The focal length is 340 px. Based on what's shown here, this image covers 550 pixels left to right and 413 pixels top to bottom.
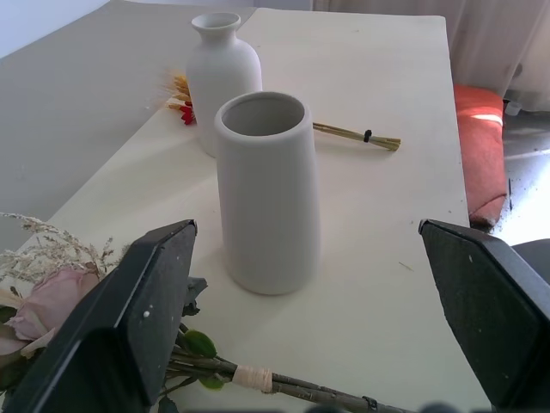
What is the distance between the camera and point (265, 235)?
22.1 centimetres

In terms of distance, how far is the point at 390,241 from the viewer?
29.6 centimetres

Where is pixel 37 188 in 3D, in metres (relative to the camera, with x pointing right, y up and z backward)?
(-0.261, 0.021, -0.371)

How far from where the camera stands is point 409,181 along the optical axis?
0.35 m

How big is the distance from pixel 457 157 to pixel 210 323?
12.22 inches

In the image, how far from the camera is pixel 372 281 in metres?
0.27

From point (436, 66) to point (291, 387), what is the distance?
52.5 centimetres

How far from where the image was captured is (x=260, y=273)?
0.24 m

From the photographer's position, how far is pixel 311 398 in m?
0.20

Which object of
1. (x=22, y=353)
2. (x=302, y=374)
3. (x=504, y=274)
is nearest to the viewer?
(x=504, y=274)

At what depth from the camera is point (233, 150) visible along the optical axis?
0.19 m

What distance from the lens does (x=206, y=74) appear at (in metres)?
0.32

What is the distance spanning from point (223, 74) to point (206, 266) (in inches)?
6.96

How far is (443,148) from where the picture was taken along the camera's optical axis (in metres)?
0.38

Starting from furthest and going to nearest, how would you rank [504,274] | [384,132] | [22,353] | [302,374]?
[384,132] > [302,374] > [22,353] > [504,274]

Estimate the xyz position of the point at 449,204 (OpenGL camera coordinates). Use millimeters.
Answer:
(168, 3, -324)

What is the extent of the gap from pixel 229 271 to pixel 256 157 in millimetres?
119

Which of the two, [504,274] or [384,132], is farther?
[384,132]

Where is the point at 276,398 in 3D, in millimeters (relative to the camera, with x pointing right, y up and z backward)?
(1, -123, -218)

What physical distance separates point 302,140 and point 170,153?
25.3 cm

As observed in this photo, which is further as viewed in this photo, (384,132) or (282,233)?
(384,132)

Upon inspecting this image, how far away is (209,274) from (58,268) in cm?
11.5

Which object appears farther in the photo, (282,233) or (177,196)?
(177,196)
